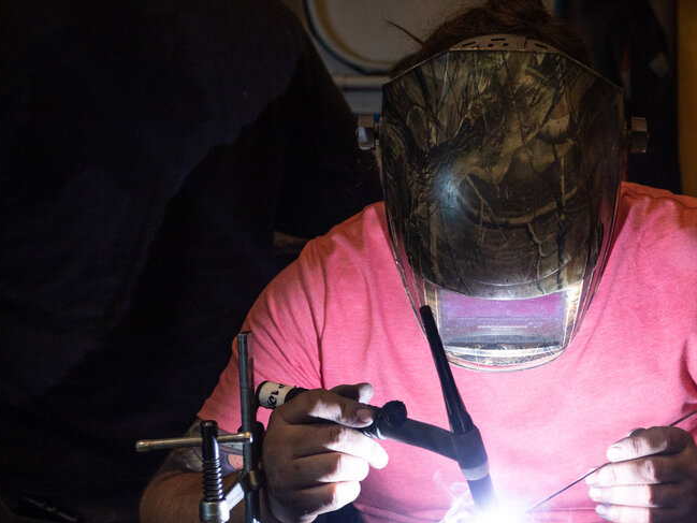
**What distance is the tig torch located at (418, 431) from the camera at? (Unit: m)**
Roughly 0.984 metres.

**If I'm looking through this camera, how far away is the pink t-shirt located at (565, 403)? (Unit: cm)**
Roughly 129.1 centimetres.

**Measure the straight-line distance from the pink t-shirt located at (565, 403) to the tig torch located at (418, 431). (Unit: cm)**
Roughly 33.3 centimetres.

